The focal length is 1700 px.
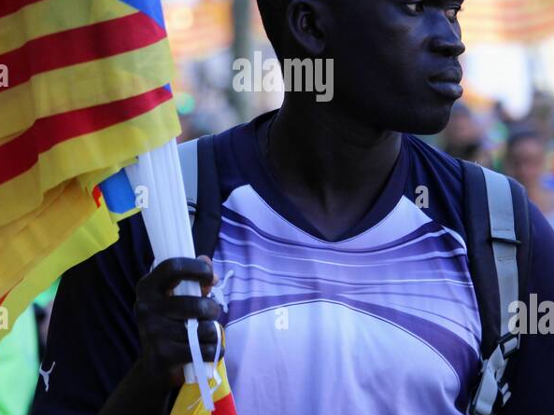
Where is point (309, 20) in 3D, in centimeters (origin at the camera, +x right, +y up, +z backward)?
(6, 32, -286)

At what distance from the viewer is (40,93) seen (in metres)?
2.86

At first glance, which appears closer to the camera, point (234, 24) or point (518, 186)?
point (518, 186)

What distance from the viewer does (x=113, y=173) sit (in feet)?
9.10

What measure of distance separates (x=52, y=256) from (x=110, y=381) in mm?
242

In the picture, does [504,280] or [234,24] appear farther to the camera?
[234,24]

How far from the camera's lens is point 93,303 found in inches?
109

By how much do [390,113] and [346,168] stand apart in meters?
0.15

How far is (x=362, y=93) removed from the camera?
279cm

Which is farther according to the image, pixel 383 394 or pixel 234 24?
pixel 234 24

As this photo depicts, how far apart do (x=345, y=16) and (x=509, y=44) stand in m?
28.8

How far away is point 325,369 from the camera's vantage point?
2676 mm

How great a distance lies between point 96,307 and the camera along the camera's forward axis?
9.05ft

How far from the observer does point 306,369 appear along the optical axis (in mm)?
2692

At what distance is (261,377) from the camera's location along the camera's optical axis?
2691mm

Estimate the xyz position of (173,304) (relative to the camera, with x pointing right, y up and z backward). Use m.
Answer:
(-0.15, -0.14, -2.52)

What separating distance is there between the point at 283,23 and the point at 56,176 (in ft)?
1.53

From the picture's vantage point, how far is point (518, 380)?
282 centimetres

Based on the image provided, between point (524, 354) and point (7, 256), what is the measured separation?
0.89 meters

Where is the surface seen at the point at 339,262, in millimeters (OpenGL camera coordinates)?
(102, -89, -2772)

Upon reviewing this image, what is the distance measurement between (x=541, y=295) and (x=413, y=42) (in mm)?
466
